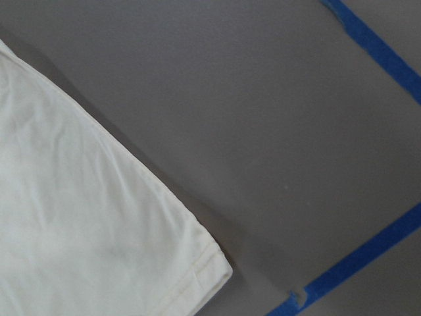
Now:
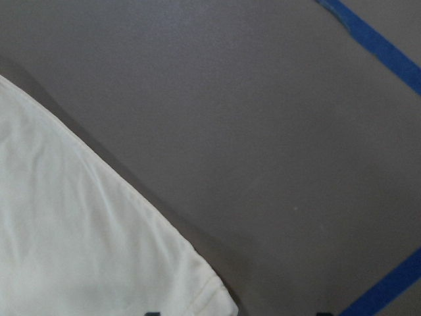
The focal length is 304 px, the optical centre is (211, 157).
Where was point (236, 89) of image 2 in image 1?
[237, 78]
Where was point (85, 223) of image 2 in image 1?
[102, 195]
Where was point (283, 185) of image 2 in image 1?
[277, 166]
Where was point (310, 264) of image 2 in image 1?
[297, 235]
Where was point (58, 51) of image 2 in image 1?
[76, 39]
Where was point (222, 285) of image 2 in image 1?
[219, 250]
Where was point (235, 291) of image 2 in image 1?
[231, 256]
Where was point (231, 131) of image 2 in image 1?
[232, 117]
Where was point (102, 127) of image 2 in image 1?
[117, 110]
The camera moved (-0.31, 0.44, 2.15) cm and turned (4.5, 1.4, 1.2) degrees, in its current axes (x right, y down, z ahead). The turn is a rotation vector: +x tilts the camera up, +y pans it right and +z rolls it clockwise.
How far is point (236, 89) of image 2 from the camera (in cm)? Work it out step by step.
In image 1: (237, 78)
Lens distortion: small
Corrected for the turn = (237, 78) rotated by (-4.5, -1.4, -1.2) degrees = (228, 103)
Parallax in y = 103 - 89 = 14 px
Pixels from centre = 103 - 157 = -54 px
Depth = (focal length * move down - pixels from centre * move ahead) / parallax = (304 * 0.44 - (-54) * 2.15) / 14 = (133.76 - (-116.1)) / 14 = 249.86 / 14 = 17.8 cm
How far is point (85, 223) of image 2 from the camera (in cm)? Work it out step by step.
In image 1: (102, 195)
Lens distortion: small
Corrected for the turn = (102, 195) rotated by (-4.5, -1.4, -1.2) degrees = (93, 222)
Parallax in x = 93 - 85 = 8 px, too small to triangulate
Estimated depth ≈ 18.9 cm
